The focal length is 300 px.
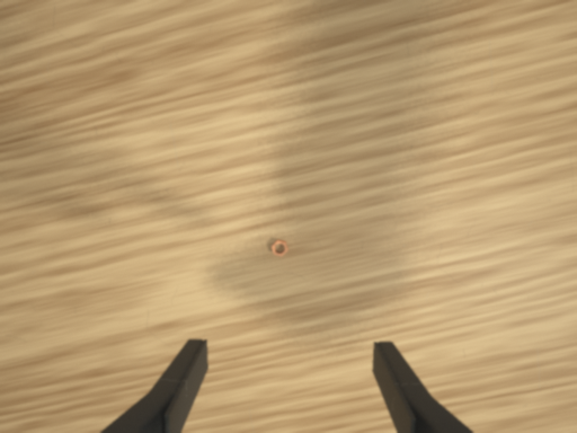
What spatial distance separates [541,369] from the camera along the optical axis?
0.21 meters

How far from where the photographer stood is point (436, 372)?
0.21m

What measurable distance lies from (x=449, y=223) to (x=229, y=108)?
16.3 centimetres

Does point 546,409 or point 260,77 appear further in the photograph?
point 546,409

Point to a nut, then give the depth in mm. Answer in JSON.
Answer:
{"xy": [277, 253], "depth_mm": 201}

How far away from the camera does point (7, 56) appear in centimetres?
19.5

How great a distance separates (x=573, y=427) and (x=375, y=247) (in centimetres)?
19.4

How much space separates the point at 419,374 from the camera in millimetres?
214

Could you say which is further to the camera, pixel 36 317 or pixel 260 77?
pixel 36 317

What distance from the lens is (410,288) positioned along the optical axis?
0.677 ft

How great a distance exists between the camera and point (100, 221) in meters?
0.21

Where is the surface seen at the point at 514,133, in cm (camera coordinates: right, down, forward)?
(14.4, -5.3, 19.3)

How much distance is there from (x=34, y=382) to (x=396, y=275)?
27.3 cm

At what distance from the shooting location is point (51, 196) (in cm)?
20.5

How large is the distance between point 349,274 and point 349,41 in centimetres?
15.0

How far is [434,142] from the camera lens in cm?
19.4

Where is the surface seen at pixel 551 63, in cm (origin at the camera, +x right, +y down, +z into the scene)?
(16.3, -9.5, 18.7)
